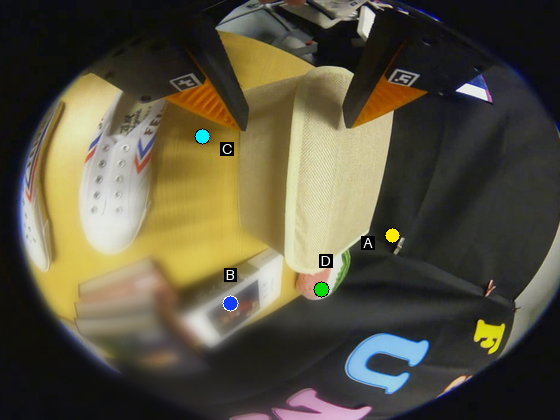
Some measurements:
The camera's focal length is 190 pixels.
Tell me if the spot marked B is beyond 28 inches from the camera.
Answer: No
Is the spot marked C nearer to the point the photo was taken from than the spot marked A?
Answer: Yes
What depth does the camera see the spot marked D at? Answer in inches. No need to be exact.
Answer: 21 inches
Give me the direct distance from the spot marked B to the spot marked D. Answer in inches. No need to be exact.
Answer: 12 inches
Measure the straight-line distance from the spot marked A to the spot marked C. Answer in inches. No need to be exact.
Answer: 46 inches
